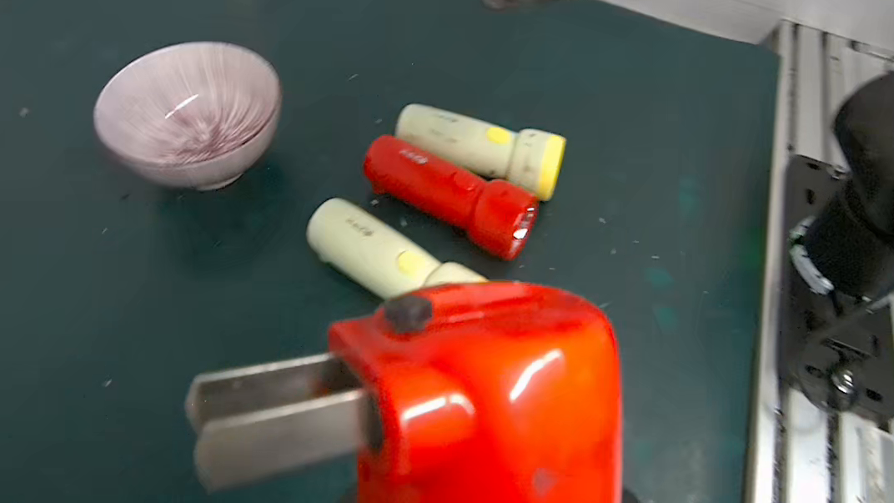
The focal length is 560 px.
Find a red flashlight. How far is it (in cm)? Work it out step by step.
Location: (478, 205)
Opposite edges: (368, 151), (528, 231)
Size in pixels = sqrt((528 - 368)**2 + (231 - 151)**2) = 179 px
Actual size ~ 12.4 cm
Distance = focal length * actual size / size in pixels = 560 * 12.4 / 179 = 38.8 cm
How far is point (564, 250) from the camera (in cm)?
39.3
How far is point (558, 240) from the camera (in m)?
0.398
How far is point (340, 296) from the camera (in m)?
0.355
